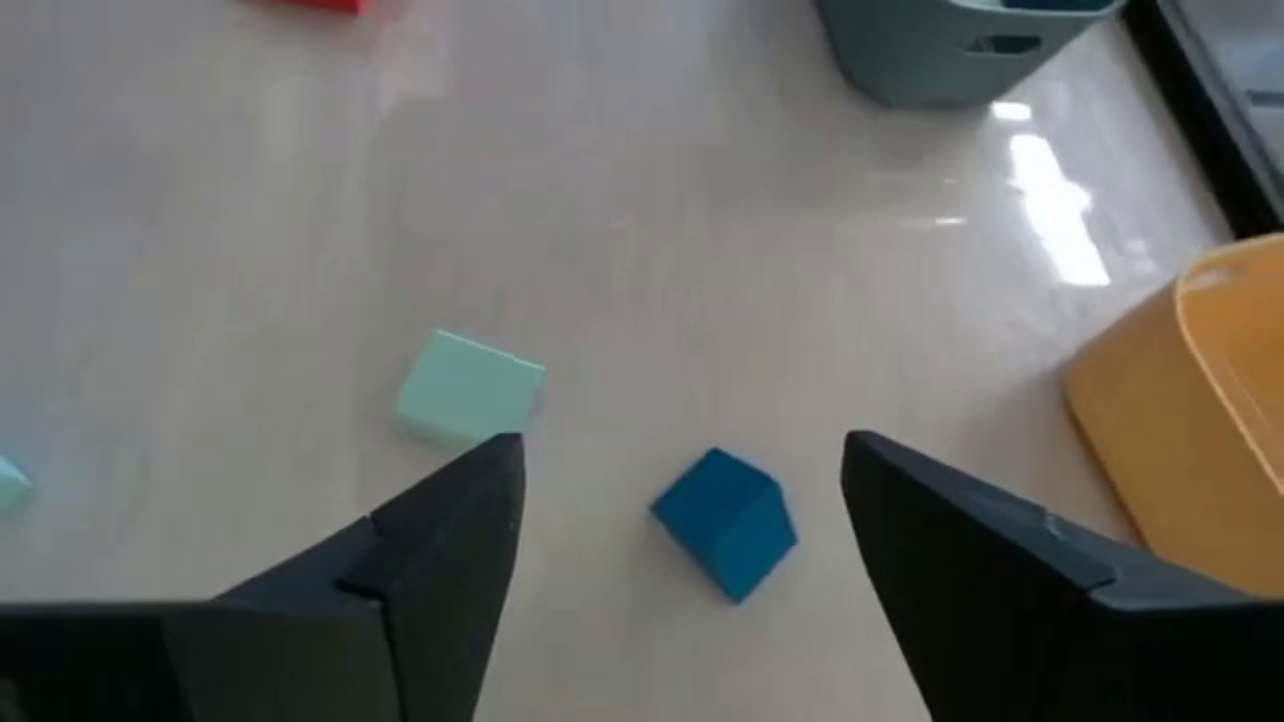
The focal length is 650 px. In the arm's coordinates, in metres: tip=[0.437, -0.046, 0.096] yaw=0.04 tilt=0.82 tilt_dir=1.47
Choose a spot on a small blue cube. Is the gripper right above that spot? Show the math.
Small blue cube: pixel (723, 524)
Where the gripper would land: (625, 559)
Offset right in the picture ≈ 0.027 m
Offset up in the picture ≈ 0.009 m
Picture right, in the arm's axes = (cos(yaw), sin(yaw)) = (cos(0.04), sin(0.04)) = (0.999, 0.040)
Picture up, in the arm's axes = (-sin(yaw), cos(yaw)) = (-0.040, 0.999)
Move = offset right × picture right + offset up × picture up = 0.027 × (0.999, 0.040) + 0.009 × (-0.040, 0.999) = (0.027, 0.010) m
Goal = tip + move = (0.437, -0.046) + (0.027, 0.010) = (0.464, -0.036) m
Length of the move = √(0.027² + 0.010²) = 0.029 m
Lined up (within 0.02 m)? 0.029 ≥ 0.02, so no
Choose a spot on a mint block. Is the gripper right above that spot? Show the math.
Mint block: pixel (466, 388)
Where the gripper would land: (625, 559)
Offset right in the picture ≈ -0.051 m
Offset up in the picture ≈ 0.046 m
Picture right, in the arm's axes = (cos(yaw), sin(yaw)) = (cos(0.04), sin(0.04)) = (0.999, 0.040)
Picture up, in the arm's axes = (-sin(yaw), cos(yaw)) = (-0.040, 0.999)
Move = offset right × picture right + offset up × picture up = -0.051 × (0.999, 0.040) + 0.046 × (-0.040, 0.999) = (-0.053, 0.044) m
Goal = tip + move = (0.437, -0.046) + (-0.053, 0.044) = (0.384, -0.002) m
Length of the move = √((-0.053)² + 0.044²) = 0.069 m
Lined up (within 0.02 m)? 0.069 ≥ 0.02, so no
